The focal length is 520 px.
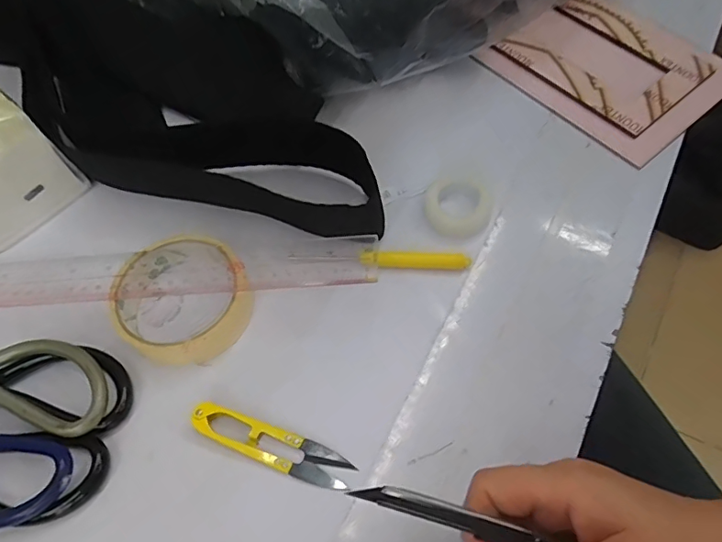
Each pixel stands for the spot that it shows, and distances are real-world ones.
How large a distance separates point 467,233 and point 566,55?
0.670ft

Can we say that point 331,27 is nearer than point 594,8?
Yes

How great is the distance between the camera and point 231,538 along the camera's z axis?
0.932 feet

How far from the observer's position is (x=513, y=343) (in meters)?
0.335

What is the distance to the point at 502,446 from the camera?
0.300 metres

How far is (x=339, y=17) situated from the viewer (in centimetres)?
35.6

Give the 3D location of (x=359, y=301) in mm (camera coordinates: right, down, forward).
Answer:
(-1, 21, 350)

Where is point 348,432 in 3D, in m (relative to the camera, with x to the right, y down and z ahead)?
(-0.008, 0.100, 0.313)

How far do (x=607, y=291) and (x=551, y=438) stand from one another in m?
0.116

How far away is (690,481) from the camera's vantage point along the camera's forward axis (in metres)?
0.470

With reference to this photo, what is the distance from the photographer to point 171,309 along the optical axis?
0.369m

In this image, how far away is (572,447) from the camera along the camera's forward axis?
0.979ft

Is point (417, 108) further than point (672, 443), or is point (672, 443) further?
point (672, 443)

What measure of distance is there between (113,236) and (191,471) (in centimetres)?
19.9

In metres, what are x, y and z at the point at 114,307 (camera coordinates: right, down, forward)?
(-0.160, 0.025, 0.341)

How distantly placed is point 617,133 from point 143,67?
42.7cm

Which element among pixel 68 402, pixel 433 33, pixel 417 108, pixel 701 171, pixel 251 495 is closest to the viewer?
pixel 251 495

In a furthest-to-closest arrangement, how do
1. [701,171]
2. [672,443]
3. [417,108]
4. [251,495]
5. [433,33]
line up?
[701,171] → [672,443] → [417,108] → [433,33] → [251,495]

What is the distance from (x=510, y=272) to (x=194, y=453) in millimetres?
238

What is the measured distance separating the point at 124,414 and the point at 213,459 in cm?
7.1

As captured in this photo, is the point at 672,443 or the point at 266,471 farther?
the point at 672,443

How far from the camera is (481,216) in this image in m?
0.376

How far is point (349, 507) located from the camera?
0.291m
